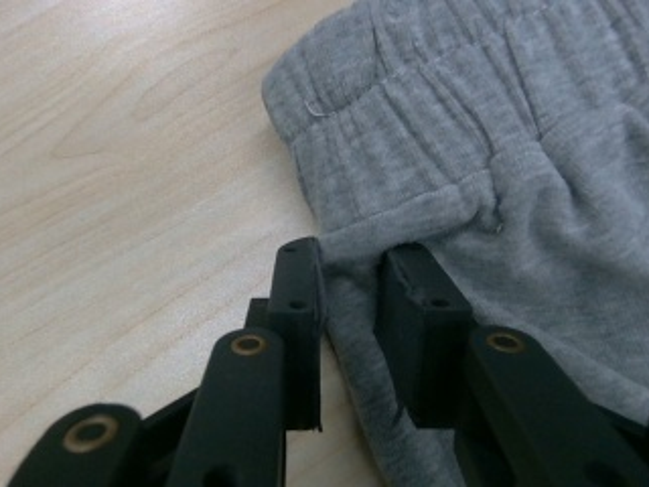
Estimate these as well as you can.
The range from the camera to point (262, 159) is 130 millimetres.
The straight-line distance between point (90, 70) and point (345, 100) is 89 millimetres.
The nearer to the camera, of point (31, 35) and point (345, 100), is point (345, 100).
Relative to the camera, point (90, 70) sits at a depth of 140 millimetres.
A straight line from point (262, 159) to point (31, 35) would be 93 millimetres long.
